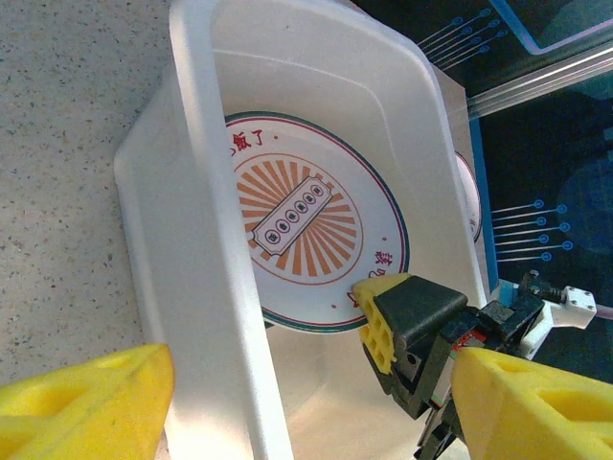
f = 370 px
1. does the gripper's pointing line pass within 3.4 cm of the round orange-rayed white plate at pixel <324, 224>
Write 1 for yes and 0 for no.
0
2. does the gripper's pointing line pass within 2 cm of the plastic bin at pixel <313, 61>
Write 1 for yes and 0 for no.
0
3. What's the camera's distance to the plastic bin?
27.6 cm
4. How far forward of the tool tip is the round orange-rayed white plate at pixel <324, 224>, along the tool axis?
18.4 cm
